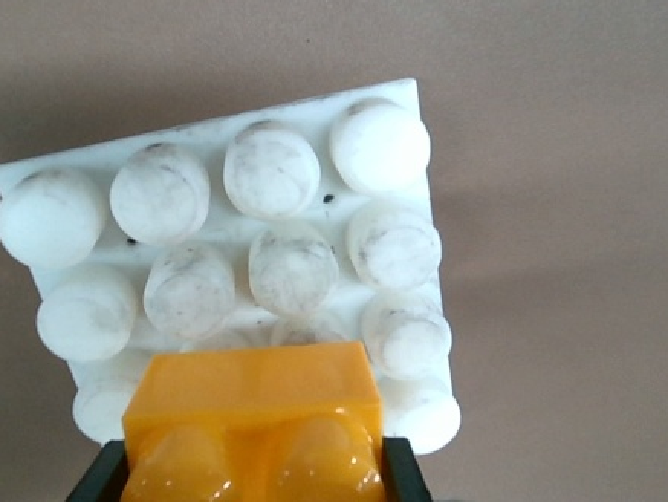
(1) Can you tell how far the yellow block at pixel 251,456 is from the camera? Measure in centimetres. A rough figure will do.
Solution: 14 cm
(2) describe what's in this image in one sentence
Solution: A gripper at the bottom edge holds a shiny yellow-orange toy block in front of a scuffed white base with rows of rounded studs, on a plain brown surface.
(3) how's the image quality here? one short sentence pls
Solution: It's a bit soft and grainy, with the brightest studs washed out.
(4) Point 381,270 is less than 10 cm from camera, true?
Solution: no
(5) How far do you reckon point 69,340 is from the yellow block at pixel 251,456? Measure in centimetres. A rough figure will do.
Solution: 7 cm
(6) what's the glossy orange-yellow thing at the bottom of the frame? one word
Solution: Block
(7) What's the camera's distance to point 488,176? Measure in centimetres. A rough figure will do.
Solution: 20 cm
